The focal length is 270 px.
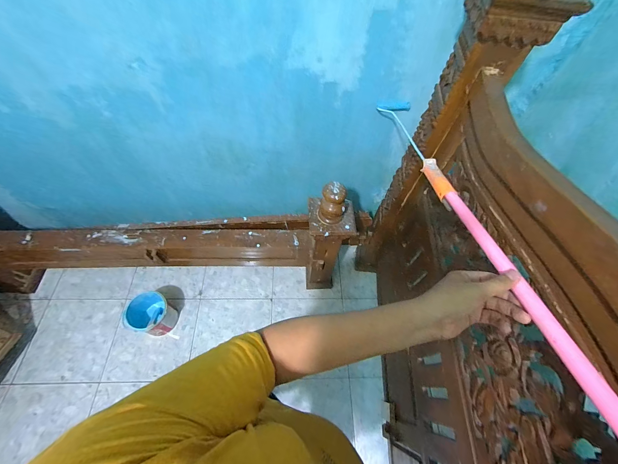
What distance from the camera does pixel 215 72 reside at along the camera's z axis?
81.5 centimetres

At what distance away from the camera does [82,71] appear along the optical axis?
82.5 centimetres

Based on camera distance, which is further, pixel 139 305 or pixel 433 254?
pixel 139 305

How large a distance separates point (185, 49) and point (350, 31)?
1.502 feet

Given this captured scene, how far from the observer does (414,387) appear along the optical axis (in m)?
0.827

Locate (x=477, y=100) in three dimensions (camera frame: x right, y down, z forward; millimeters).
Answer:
(382, -297, 612)

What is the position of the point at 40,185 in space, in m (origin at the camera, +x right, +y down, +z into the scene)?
(-1.253, -0.215, 1.240)

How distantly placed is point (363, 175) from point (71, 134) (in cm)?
118.7

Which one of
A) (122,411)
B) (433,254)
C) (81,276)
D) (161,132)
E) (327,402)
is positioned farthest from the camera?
(81,276)

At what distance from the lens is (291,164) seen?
1.175 m

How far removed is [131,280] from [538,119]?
6.419 feet

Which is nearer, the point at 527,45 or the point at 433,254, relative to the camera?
the point at 527,45

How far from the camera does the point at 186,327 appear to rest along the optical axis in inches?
55.46

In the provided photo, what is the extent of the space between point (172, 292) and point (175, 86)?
43.19 inches

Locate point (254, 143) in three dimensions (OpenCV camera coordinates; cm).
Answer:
(-22.0, -35.5, 107.7)

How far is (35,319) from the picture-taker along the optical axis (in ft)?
4.377

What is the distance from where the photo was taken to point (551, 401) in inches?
15.43

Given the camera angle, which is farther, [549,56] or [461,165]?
[549,56]

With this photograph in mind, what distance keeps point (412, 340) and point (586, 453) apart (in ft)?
0.834

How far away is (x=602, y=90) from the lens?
2.371ft

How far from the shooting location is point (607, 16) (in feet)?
2.300

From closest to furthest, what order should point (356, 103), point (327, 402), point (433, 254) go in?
point (433, 254) < point (356, 103) < point (327, 402)

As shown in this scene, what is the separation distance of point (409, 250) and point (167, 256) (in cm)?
105.8
